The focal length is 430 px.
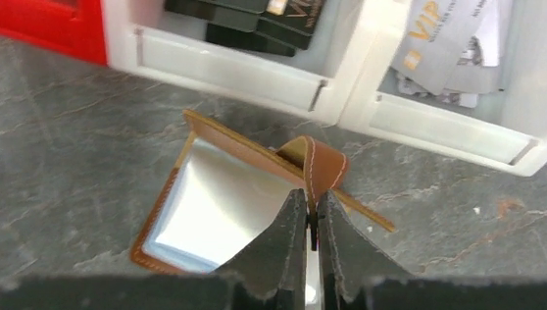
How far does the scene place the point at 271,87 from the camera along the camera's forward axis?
217 millimetres

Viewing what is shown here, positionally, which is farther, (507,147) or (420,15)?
(420,15)

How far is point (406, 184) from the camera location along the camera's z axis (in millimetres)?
259

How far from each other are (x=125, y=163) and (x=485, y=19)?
236 millimetres

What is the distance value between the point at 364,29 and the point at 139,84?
136mm

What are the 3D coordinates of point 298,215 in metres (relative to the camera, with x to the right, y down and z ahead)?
(0.007, 0.016, 0.115)

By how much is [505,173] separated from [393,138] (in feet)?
0.31

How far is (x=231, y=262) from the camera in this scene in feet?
0.29

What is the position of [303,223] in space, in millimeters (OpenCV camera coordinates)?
(8, 18, 111)

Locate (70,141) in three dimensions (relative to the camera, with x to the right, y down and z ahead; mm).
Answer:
(-113, -7, 249)

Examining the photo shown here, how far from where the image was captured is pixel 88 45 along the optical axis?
8.39 inches

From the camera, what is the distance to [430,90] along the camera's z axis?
0.825 ft

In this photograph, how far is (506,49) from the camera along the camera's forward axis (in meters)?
0.26

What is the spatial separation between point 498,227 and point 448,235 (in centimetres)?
3.5

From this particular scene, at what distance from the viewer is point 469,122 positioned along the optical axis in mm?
216

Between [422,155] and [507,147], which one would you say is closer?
[507,147]

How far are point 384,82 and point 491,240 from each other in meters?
0.12

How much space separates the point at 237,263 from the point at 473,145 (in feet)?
0.60

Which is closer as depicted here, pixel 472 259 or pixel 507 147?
pixel 507 147

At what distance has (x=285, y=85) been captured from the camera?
8.48 inches

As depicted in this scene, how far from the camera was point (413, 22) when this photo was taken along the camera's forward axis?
25.0 centimetres
